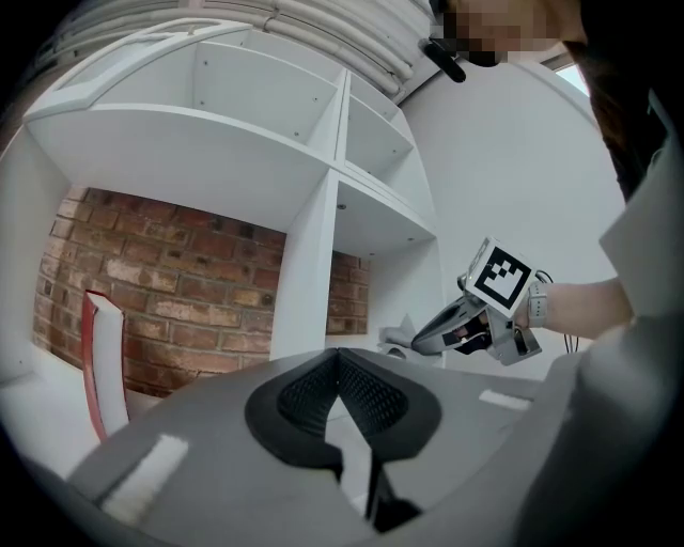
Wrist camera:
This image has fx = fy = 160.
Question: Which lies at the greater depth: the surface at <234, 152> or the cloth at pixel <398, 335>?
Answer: cloth at pixel <398, 335>

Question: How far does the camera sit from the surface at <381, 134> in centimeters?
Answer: 40

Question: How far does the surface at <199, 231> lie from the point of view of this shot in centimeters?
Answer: 33

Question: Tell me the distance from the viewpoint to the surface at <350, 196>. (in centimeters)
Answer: 23

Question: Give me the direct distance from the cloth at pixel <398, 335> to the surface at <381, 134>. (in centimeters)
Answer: 55

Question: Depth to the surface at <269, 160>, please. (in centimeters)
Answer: 19

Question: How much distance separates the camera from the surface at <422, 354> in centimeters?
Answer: 22

